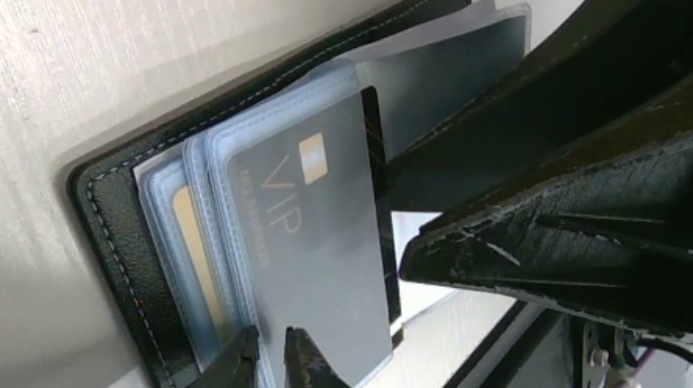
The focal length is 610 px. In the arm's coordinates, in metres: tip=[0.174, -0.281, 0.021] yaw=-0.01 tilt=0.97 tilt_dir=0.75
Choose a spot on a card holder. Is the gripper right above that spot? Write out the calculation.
Card holder: pixel (102, 183)
Going straight down, the gripper lands at: (257, 337)
Error right in the image ≈ -0.035 m
Error up in the image ≈ 0.041 m
Image right, in the arm's axes = (cos(yaw), sin(yaw)) = (cos(-0.01), sin(-0.01)) = (1.000, -0.010)
Image up, in the arm's axes = (-sin(yaw), cos(yaw)) = (0.010, 1.000)
Move = error right × image right + error up × image up = -0.035 × (1.000, -0.010) + 0.041 × (0.010, 1.000) = (-0.035, 0.041) m
Target = tip + move = (0.174, -0.281) + (-0.035, 0.041) = (0.139, -0.240) m
Length of the move = √((-0.035)² + 0.041²) = 0.054 m
Lined up (within 0.02 m)? 0.054 ≥ 0.02, so no
